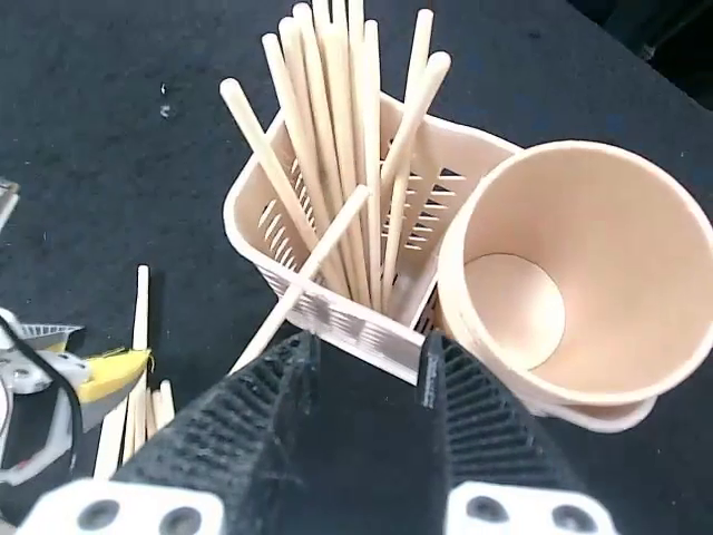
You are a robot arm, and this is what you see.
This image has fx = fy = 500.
Find which of the spot at (496, 44) and the spot at (595, 456) lies farther from the camera. Reply in plain English.
Out of the spot at (496, 44) and the spot at (595, 456), the one further from the camera is the spot at (496, 44).
Give me the range from the camera to the spot at (266, 115). No need to be exact. Reply in plain English.
The depth of the spot at (266, 115) is 34 cm.
Give the 3D distance separating the spot at (442, 116) and the spot at (595, 456). No need to be exact. Reply in plain English.
As the crow flies, the spot at (442, 116) to the spot at (595, 456) is 23 cm.
Are the camera and the spot at (224, 40) separated by more than 60 cm?
no
The spot at (32, 164) — depth? No need to be exact. Reply in plain English.
The camera depth at the spot at (32, 164) is 33 cm.
which one closer to camera, the spot at (442, 116) or the spot at (94, 414)? Reply in plain English.
The nearer to the camera, of the spot at (442, 116) and the spot at (94, 414), is the spot at (94, 414).
I'd like to know the distance between the spot at (32, 164) and the spot at (496, 44). No need to be exact. Reply in plain English.
The estimated distance from the spot at (496, 44) to the spot at (32, 164) is 32 cm.
Estimate the true distance between the spot at (94, 414) and the spot at (266, 115). No need to be exact. Reply in plain English.
The straight-line distance between the spot at (94, 414) and the spot at (266, 115) is 21 cm.
